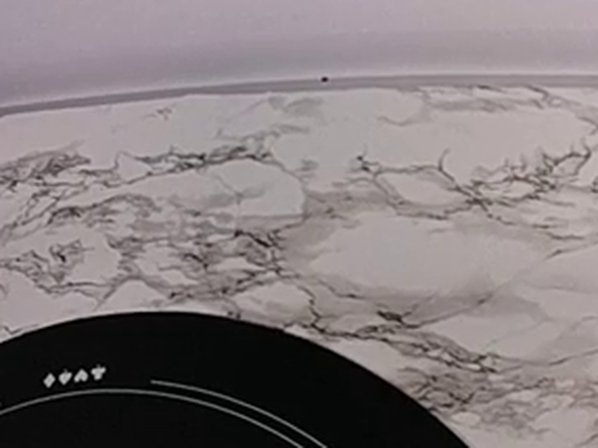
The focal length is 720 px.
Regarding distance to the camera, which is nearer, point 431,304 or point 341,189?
point 431,304

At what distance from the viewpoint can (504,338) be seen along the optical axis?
35.5cm

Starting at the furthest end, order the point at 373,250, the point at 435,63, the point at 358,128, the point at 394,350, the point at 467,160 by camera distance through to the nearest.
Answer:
the point at 435,63 → the point at 358,128 → the point at 467,160 → the point at 373,250 → the point at 394,350

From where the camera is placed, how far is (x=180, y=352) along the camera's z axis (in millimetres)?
391

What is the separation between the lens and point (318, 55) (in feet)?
1.761

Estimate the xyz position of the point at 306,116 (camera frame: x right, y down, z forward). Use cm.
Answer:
(0.5, -7.5, 50.1)

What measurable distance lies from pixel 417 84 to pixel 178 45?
191 millimetres

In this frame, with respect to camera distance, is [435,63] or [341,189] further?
[435,63]

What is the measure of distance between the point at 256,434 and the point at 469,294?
0.443 ft

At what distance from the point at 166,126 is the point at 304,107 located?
0.105 m

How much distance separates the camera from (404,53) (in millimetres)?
519

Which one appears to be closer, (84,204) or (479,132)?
(479,132)

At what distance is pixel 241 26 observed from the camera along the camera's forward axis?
0.529 m

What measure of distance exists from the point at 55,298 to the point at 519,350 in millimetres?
284

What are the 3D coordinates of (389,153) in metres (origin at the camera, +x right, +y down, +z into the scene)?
(0.058, -0.045, 0.461)

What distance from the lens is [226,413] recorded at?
1.178 ft

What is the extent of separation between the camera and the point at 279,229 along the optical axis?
1.438 ft

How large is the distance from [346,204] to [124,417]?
182 mm

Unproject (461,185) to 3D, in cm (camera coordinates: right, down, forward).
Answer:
(9.8, -2.4, 43.0)

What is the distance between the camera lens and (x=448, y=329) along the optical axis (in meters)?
0.366

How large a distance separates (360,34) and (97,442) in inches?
13.04

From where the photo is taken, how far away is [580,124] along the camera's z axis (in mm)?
442

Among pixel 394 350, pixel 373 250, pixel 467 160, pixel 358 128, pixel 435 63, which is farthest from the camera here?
pixel 435 63
